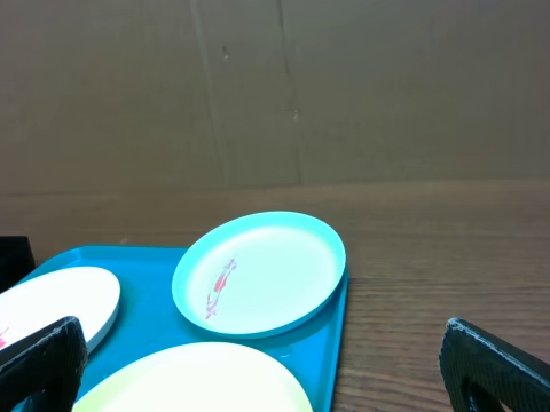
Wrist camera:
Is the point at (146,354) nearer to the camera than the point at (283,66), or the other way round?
Looks like the point at (146,354).
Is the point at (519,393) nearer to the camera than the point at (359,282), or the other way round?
Looks like the point at (519,393).
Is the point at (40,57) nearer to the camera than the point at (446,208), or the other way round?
Looks like the point at (446,208).
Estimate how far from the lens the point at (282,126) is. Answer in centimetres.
62.1 cm or so.
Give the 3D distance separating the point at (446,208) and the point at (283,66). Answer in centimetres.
About 31.7 cm, straight-line.
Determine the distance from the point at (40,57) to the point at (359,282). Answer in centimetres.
About 70.9 cm.
